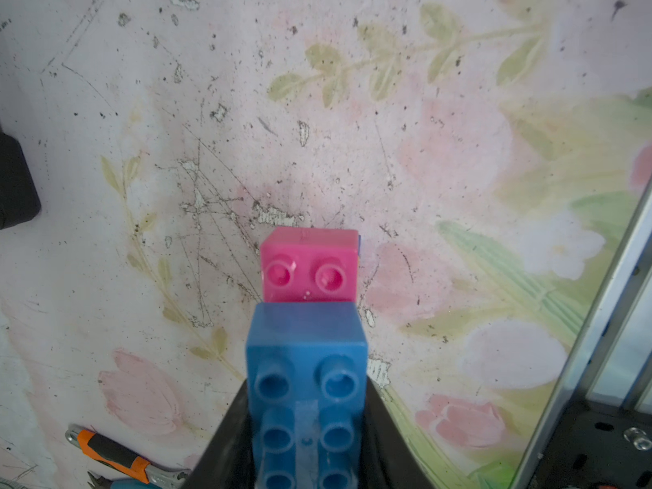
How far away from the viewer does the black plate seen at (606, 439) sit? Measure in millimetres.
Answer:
212 millimetres, roughly.
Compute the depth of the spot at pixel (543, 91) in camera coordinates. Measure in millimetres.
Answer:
The depth is 162 millimetres.
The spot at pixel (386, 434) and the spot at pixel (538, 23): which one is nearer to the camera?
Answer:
Should be the spot at pixel (386, 434).
